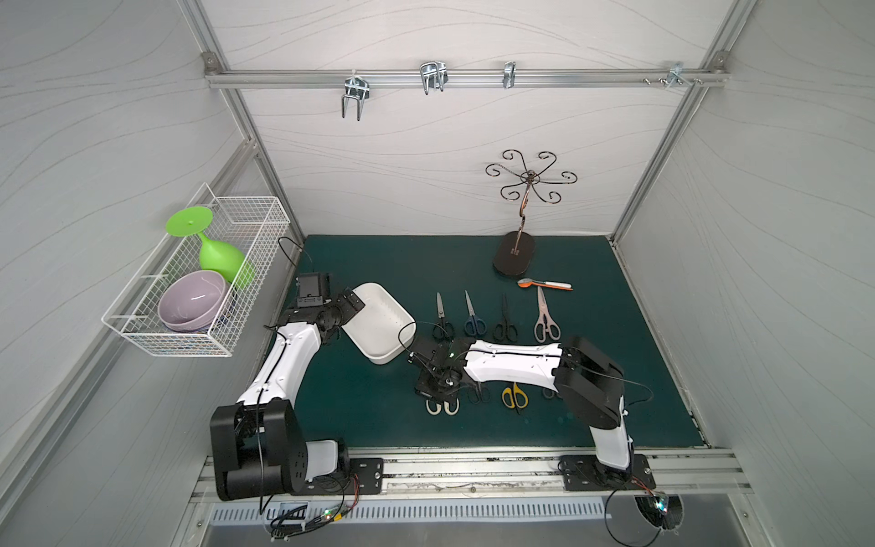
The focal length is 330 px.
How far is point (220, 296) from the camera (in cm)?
58.8
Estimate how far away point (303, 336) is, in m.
0.561
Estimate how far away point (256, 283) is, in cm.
68.1
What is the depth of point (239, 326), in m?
0.628
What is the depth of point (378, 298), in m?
1.046
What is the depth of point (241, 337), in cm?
63.6
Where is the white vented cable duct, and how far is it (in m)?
(219, 516), 0.712 m
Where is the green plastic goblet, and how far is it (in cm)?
(229, 263), 63.8 cm
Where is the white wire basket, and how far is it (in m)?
(216, 265), 0.647 m
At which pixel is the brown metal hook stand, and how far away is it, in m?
(509, 260), 1.170 m
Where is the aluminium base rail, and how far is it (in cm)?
(412, 477), 76.7 cm
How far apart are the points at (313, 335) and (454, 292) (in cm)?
56.2
